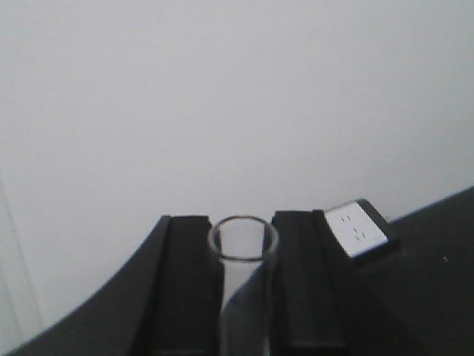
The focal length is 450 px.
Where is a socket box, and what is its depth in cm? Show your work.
Position in the image: (355, 228)
Edges: (344, 204), (379, 257)
Apparent span = √((379 − 344)² + (257 − 204)²) = 64 px
Real span ≈ 10.7 cm
Depth = focal length × real span / apparent span = 450 × 10.7 / 64 = 75.2 cm
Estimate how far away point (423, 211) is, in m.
0.925
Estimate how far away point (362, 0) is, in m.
0.794
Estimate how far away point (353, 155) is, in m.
0.830
